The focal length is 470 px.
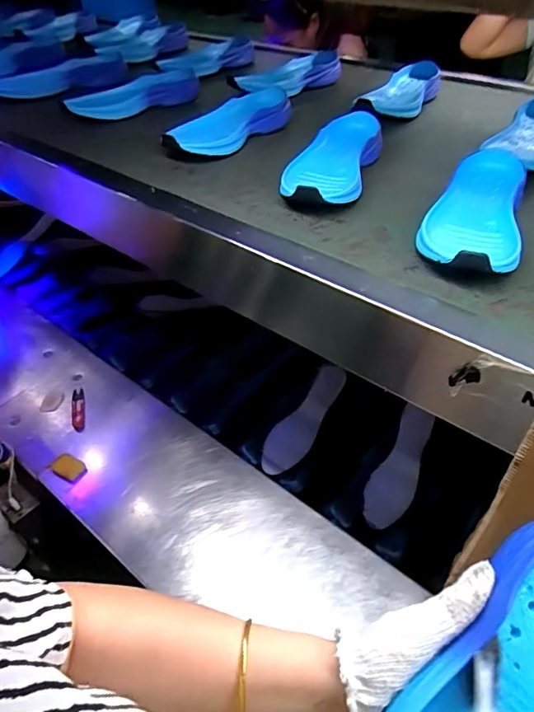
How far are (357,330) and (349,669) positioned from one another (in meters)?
0.72

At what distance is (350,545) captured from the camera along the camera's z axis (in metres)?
0.68

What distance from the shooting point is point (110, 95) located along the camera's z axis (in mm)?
840

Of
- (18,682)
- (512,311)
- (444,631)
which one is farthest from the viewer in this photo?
(512,311)

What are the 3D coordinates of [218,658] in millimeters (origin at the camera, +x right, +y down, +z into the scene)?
(-32, 202, 311)

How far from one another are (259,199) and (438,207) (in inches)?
8.21

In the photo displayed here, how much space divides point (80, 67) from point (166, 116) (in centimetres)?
26.9

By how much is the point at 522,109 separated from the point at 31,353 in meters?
1.02

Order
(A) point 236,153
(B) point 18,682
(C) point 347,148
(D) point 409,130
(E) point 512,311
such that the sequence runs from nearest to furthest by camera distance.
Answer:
(B) point 18,682
(E) point 512,311
(C) point 347,148
(A) point 236,153
(D) point 409,130

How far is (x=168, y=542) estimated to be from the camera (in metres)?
0.70

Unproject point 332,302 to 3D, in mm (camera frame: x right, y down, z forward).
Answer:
(131, -106, 931)

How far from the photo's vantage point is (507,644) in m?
0.29

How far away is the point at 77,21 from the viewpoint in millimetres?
1422

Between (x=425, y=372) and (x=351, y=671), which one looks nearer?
(x=351, y=671)

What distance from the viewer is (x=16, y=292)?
4.115ft

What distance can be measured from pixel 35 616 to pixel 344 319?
2.569 feet

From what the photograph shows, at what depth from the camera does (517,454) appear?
39.5cm

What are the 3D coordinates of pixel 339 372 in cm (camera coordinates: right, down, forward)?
(13.6, 3.2, 87.1)

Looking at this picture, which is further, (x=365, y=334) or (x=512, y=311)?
(x=365, y=334)

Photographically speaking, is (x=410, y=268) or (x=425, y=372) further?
(x=425, y=372)

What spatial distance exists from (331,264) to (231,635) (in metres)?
0.33

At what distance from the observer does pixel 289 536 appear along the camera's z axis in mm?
695

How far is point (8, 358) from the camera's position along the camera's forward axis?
1018 millimetres
